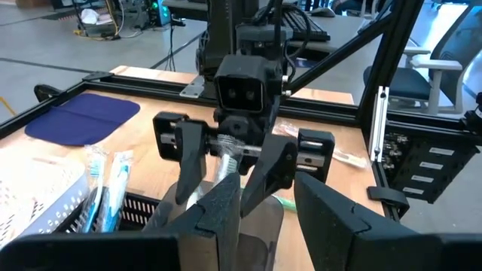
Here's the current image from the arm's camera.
Which way is the blue-bristled toothbrush at column 98, row 162 from the fingertips, left or right, and how far, in mm? Format: JSON Use signs: + is right.
=> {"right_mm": -206}
From the tips of the fingers, how far forward along the approach axis is the blue-bristled toothbrush at column 98, row 162, in mm? Format: JSON
=> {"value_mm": 198}
